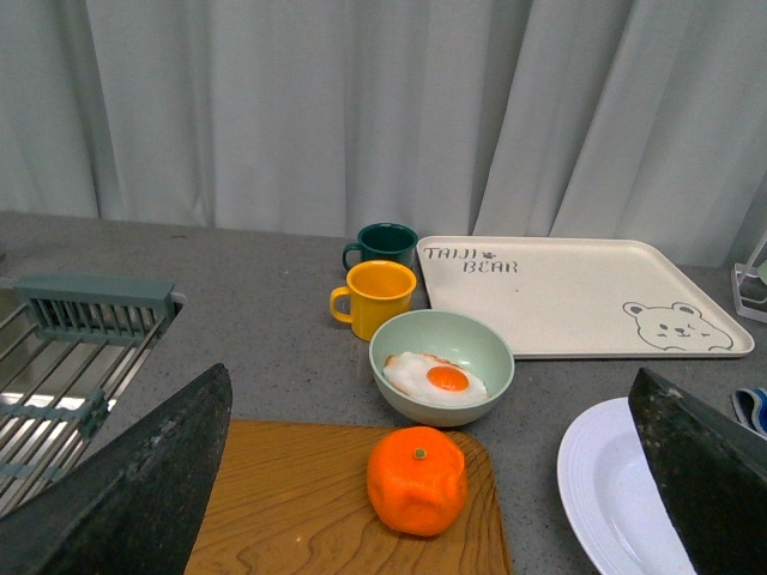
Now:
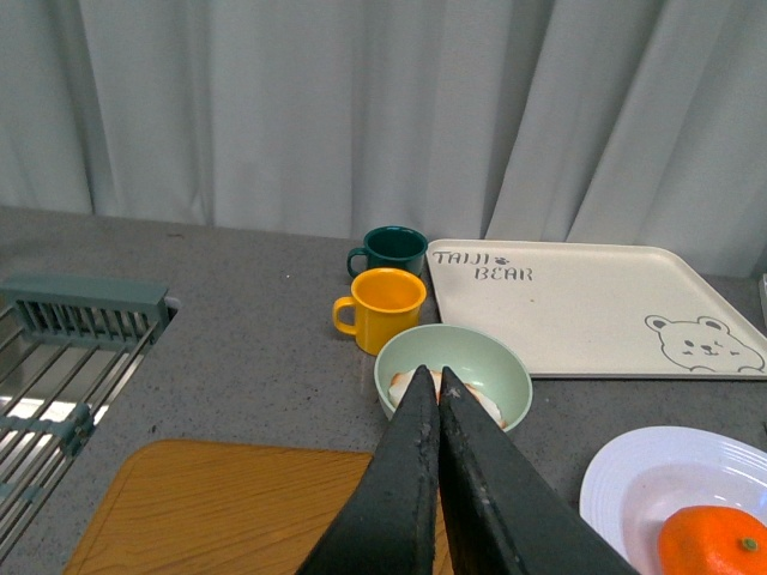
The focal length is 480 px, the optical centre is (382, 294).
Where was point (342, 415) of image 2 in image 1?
[340, 394]
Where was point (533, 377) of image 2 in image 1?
[517, 358]
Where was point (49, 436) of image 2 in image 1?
[64, 423]
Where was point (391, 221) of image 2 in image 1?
[383, 218]
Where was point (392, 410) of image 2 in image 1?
[387, 386]
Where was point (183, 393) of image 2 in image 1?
[192, 377]
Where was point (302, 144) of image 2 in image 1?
[298, 148]
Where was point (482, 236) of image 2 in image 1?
[470, 232]
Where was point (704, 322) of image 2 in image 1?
[678, 308]
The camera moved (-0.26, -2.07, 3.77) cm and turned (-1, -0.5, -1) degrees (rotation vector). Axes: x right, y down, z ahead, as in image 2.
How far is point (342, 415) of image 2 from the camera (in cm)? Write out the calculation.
In image 1: (340, 394)
Lens distortion: small
With the camera's turn undone = (340, 394) rotated by (1, 0.5, 1) degrees = (343, 385)
Shift in y = 385 - 415 = -30 px
Pixels from centre = 385 - 294 = 91 px
Depth = (focal length * move down - pixels from centre * move ahead) / shift = (480 * (-2.07) - 91 * 3.77) / (-30) = (-993.6 - 343.07) / (-30) = -1336.67 / (-30) = 44.6 cm
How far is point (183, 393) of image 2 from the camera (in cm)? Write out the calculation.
In image 1: (192, 377)
Lens distortion: small
With the camera's turn undone = (192, 377) rotated by (1, 0.5, 1) degrees = (196, 365)
Shift in y = 365 - 393 = -28 px
Pixels from centre = 365 - 294 = 71 px
Depth = (focal length * move down - pixels from centre * move ahead) / shift = (480 * (-2.07) - 71 * 3.77) / (-28) = (-993.6 - 267.67) / (-28) = -1261.27 / (-28) = 45.0 cm
